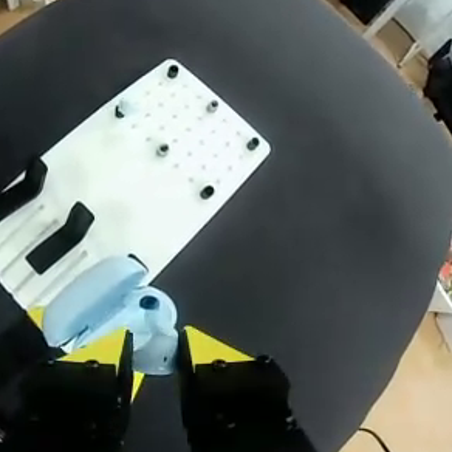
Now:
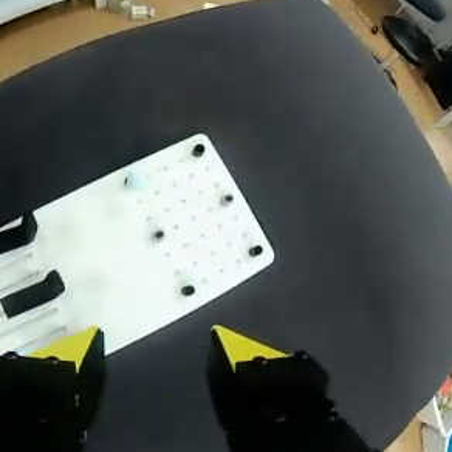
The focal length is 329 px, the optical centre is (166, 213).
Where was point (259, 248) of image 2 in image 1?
[255, 140]
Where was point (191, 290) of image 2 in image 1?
[210, 190]
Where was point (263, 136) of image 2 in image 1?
[224, 52]
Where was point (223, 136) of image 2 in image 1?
[189, 57]
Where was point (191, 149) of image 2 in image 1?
[166, 72]
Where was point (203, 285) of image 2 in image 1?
[219, 184]
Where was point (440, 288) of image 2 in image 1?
[417, 154]
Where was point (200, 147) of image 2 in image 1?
[174, 68]
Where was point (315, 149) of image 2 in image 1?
[270, 55]
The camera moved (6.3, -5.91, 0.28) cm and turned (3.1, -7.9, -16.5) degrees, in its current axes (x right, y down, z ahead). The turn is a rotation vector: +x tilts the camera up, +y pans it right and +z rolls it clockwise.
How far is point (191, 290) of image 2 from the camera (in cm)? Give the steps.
In image 1: (210, 190)
Lens distortion: small
Corrected for the turn = (210, 190) rotated by (-3.1, 7.9, 16.5) degrees = (259, 228)
Parallax in x = 259 - 191 = 68 px
Pixels from centre = 259 - 166 = 93 px
Depth = (focal length · move right - pixels from centre · move ahead) / parallax = (329 · 6.3 - 93 · 0.28) / 68 = (2072.7 - 26.04) / 68 = 2046.66 / 68 = 30.1 cm
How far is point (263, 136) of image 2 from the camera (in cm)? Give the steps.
In image 1: (224, 52)
Lens distortion: too large to triangulate
Estimated depth ≈ 36.9 cm
